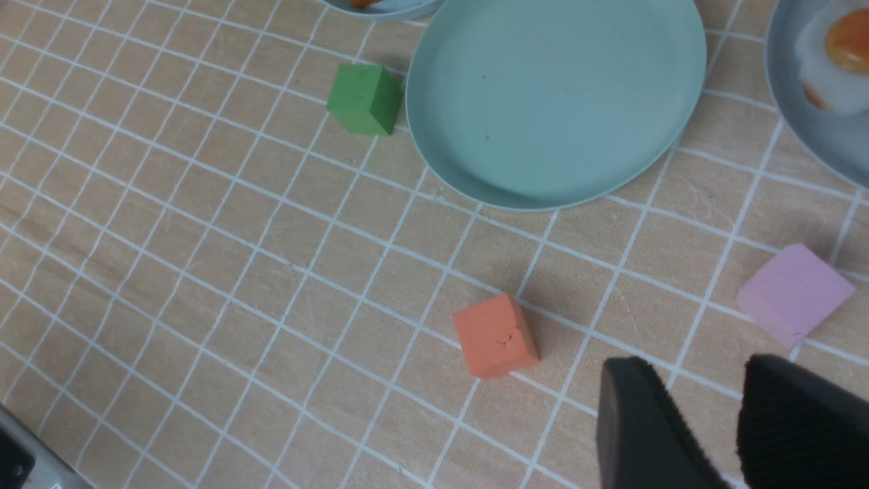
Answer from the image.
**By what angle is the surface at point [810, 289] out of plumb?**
89 deg.

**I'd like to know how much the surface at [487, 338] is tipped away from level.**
1 deg.

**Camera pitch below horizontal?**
63 deg.

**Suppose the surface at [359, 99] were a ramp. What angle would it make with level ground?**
1 deg.

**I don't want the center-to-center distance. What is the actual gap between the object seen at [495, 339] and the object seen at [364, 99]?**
148 millimetres.

